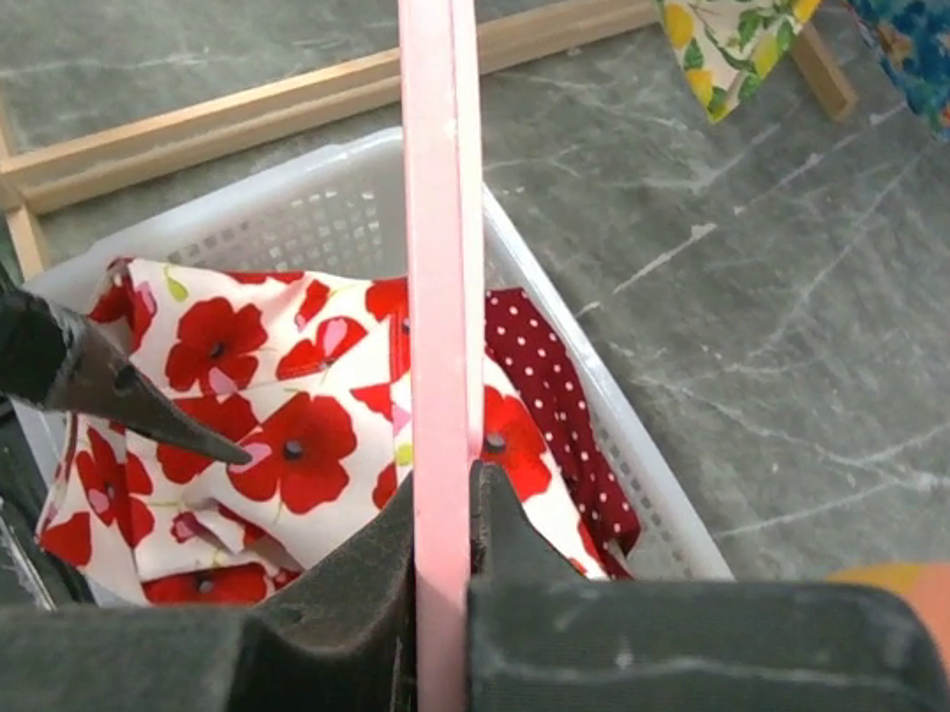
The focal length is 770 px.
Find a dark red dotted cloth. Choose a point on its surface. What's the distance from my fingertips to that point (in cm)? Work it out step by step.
Where the fingertips would meet: at (465, 475), depth ≈ 14.9 cm
Dark red dotted cloth: at (526, 348), depth ≈ 39.0 cm
Ahead = object depth − fingertip depth = 39.0 − 14.9 = 24.1 cm
Right of the fingertips ≈ 2.2 cm
Down from the fingertips ≈ -3.4 cm
Total distance = √(ahead² + right² + down²) = √(24.1² + 2.2² + (-3.4)²) = 24.4 cm
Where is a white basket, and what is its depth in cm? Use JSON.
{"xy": [307, 215], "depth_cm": 43.8}
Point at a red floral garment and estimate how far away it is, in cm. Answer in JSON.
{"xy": [270, 348], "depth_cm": 42.8}
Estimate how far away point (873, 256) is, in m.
0.574
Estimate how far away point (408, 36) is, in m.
0.093
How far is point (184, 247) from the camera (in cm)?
40.9
